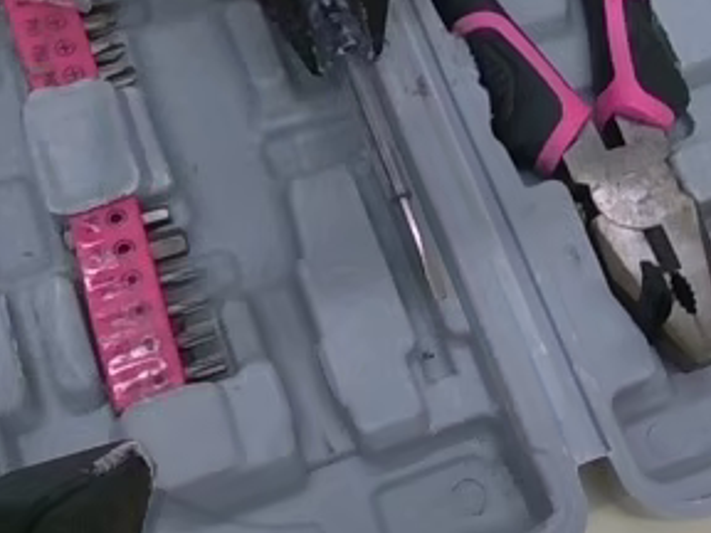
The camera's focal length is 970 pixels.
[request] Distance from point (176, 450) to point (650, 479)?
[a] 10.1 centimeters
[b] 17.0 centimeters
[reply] a
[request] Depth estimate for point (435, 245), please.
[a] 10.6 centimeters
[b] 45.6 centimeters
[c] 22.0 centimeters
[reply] c
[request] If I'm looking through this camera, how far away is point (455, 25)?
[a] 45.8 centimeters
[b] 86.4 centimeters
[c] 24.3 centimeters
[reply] c
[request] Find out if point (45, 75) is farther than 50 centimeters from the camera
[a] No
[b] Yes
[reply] a
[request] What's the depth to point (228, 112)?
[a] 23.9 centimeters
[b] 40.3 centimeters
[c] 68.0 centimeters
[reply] a
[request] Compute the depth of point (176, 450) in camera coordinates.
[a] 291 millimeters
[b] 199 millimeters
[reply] b
